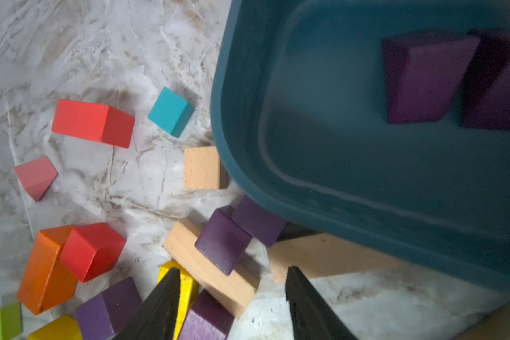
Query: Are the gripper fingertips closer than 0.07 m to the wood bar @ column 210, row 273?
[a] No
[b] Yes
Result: b
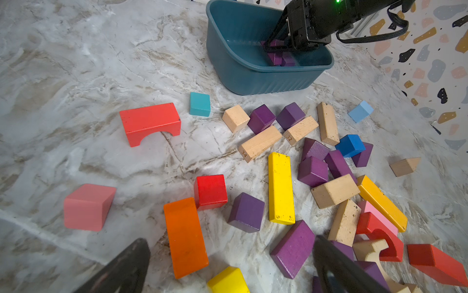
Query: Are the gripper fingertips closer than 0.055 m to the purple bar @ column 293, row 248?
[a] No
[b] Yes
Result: a
